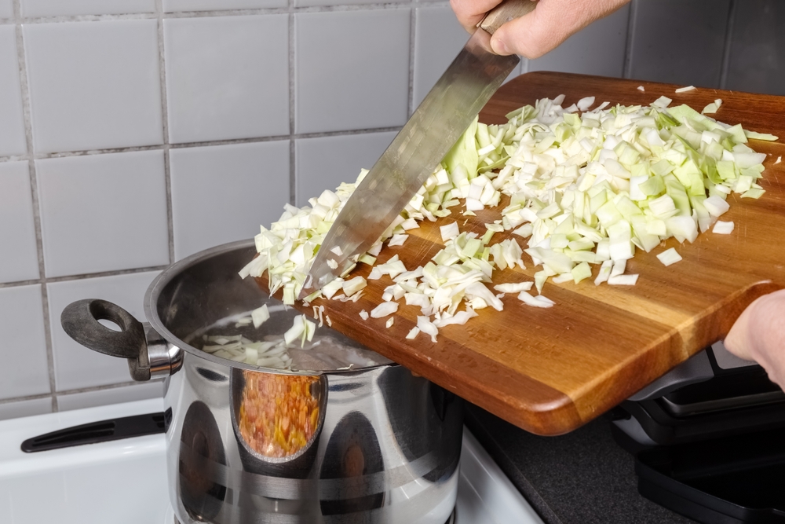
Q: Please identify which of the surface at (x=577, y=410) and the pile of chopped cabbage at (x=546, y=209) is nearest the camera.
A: The surface at (x=577, y=410), I think.
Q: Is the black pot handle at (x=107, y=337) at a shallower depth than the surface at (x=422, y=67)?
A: yes
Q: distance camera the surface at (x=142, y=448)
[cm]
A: The depth is 107.7 centimetres.
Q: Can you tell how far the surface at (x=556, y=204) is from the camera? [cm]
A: The depth is 89.4 centimetres.
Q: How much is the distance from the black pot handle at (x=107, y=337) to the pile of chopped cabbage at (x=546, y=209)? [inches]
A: Roughly 14.0 inches.
